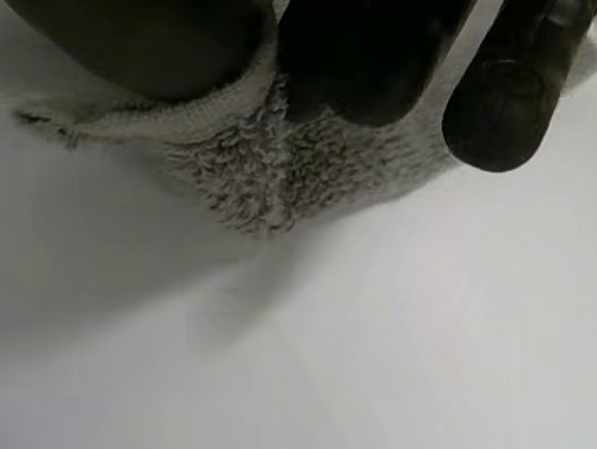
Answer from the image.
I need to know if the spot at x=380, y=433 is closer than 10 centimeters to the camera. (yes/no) no
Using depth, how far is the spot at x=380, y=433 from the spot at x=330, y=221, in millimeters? 57 millimeters
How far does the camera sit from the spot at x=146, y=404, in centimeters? 13.4 centimeters
